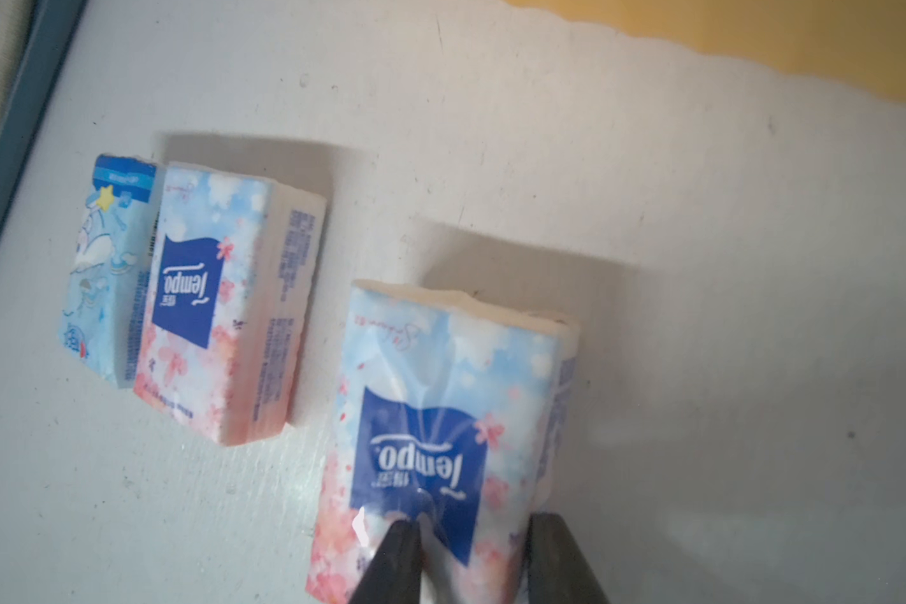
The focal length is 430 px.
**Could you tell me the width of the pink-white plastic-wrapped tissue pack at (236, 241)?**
5.1 centimetres

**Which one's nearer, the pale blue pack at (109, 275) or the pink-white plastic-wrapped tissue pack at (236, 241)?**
the pink-white plastic-wrapped tissue pack

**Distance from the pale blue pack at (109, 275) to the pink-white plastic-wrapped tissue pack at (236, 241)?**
6.2 centimetres

